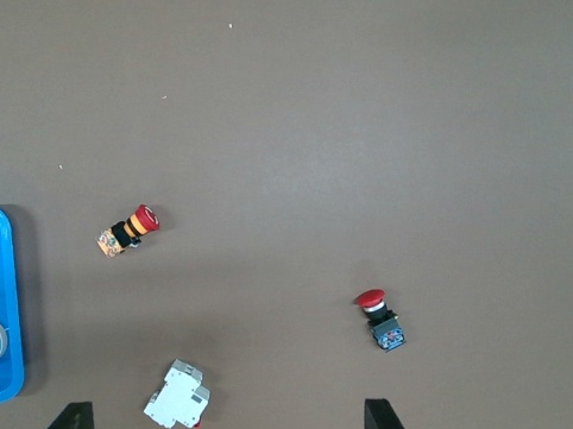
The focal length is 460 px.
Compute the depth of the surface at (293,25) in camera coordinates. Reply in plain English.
The distance from the camera to the surface at (293,25) is 622 mm.

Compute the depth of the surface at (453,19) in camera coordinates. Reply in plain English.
The distance from the camera to the surface at (453,19) is 637 mm.

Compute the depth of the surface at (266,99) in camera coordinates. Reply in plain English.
The distance from the camera to the surface at (266,99) is 621 mm.

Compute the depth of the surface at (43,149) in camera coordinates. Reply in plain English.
The distance from the camera to the surface at (43,149) is 601 mm.

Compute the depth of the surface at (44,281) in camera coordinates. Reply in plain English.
The distance from the camera to the surface at (44,281) is 603 mm.

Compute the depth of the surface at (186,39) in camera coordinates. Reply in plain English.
The distance from the camera to the surface at (186,39) is 613 mm.

